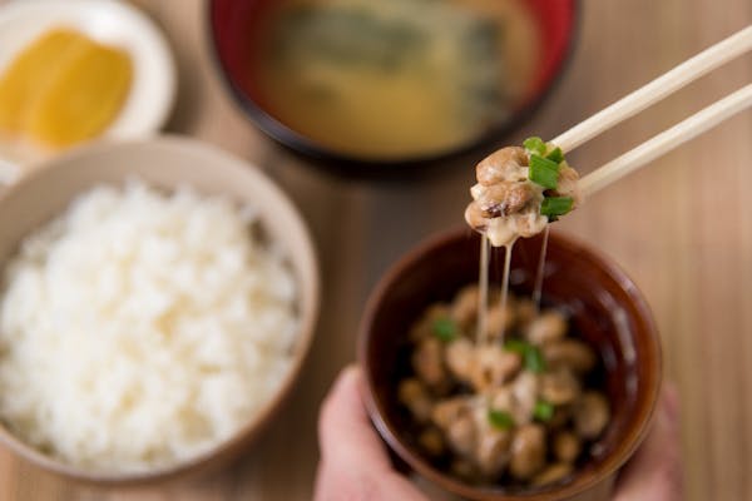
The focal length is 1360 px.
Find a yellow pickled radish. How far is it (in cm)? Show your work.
Pixel: (80, 95)
Opposite edges: (38, 139), (124, 51)
Apparent span = √((124 - 38)² + (139 - 51)²) = 123 px
Physical span ≈ 4.5 cm
Depth = focal length · physical span / apparent span = 1360 · 4.5 / 123 = 49.8 cm
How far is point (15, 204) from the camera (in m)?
0.464
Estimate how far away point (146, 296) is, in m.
0.453
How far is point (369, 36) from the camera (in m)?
0.513
